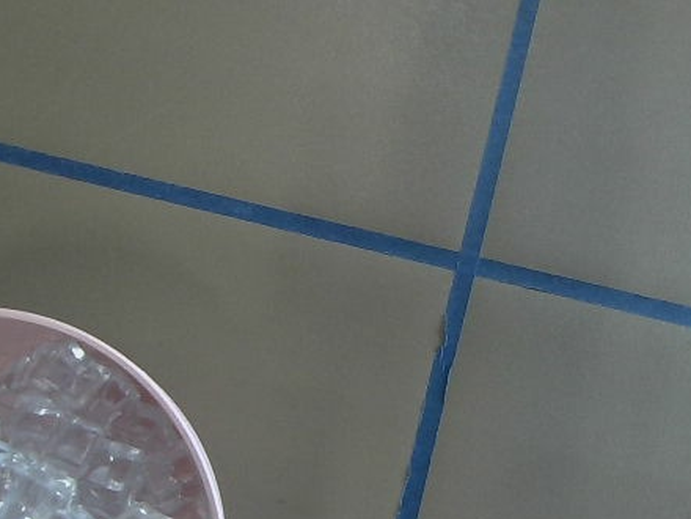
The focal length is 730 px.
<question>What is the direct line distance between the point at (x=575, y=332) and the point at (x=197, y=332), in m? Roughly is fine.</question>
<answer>Around 0.19 m.</answer>
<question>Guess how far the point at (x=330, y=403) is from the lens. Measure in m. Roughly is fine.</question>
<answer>Looks like 0.37 m.</answer>
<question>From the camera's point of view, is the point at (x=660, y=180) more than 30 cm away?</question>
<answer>yes</answer>
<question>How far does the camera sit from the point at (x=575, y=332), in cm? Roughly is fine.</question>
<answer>37 cm or so.</answer>
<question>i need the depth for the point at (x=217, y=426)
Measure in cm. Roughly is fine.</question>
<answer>Close to 37 cm.</answer>
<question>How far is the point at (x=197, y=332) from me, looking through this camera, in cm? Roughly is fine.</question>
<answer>Maybe 38 cm.</answer>
